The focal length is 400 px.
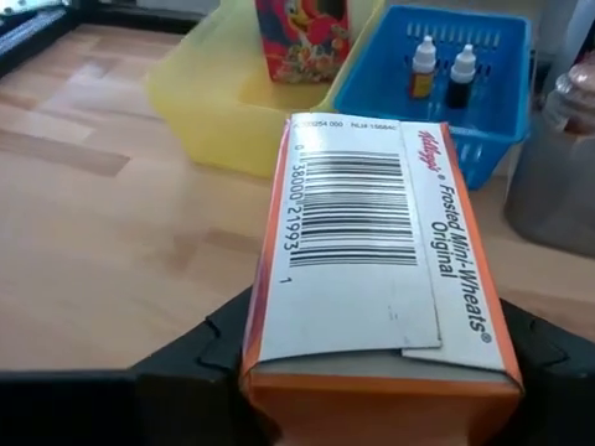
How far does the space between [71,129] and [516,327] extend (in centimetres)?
38.5

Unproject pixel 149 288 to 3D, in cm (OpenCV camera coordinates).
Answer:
(-8.8, 3.9, 25.0)

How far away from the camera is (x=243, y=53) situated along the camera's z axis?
357mm

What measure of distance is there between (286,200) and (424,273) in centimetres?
3.1

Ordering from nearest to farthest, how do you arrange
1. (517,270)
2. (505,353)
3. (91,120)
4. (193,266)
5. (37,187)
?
(505,353) < (517,270) < (193,266) < (37,187) < (91,120)

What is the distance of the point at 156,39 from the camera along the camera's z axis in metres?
0.449

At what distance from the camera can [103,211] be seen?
29.4 centimetres

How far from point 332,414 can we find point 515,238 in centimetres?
22.1

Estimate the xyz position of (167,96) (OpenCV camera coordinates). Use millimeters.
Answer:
(-81, -80, 261)

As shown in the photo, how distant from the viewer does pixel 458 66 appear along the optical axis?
29.7 centimetres

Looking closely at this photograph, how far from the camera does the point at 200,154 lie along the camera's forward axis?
30.1cm

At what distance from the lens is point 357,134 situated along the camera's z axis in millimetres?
98

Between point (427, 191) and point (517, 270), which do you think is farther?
point (517, 270)

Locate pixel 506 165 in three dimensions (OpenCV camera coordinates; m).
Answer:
(0.149, -0.041, 0.277)

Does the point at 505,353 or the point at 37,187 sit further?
the point at 37,187

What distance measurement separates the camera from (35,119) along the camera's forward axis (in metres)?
0.376

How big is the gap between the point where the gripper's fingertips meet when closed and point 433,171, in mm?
37

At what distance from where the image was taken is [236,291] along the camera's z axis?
9.47 inches

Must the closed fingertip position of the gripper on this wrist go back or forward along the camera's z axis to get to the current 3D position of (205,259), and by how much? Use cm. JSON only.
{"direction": "forward", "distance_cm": 15.0}

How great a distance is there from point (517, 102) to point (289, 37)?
0.188 meters

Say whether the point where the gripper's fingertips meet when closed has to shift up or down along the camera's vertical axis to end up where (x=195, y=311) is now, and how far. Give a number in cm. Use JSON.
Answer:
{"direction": "down", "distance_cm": 3.2}

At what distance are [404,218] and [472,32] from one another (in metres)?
0.305

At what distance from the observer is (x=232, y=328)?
72 millimetres

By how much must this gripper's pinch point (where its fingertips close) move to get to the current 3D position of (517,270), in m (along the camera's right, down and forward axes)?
(0.110, 0.010, 0.119)

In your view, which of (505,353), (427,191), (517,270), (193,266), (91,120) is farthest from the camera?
(91,120)

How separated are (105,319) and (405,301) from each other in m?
0.220

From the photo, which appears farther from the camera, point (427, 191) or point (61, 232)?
point (61, 232)
